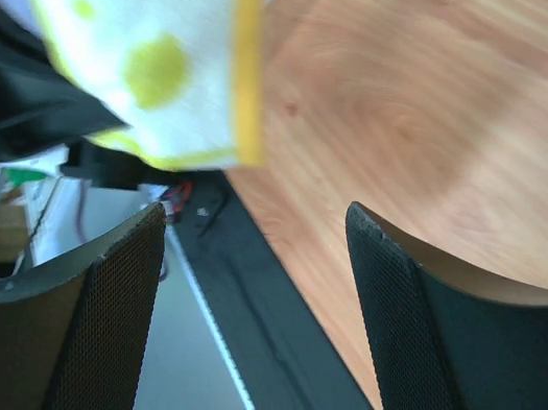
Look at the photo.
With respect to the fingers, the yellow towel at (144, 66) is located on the left.
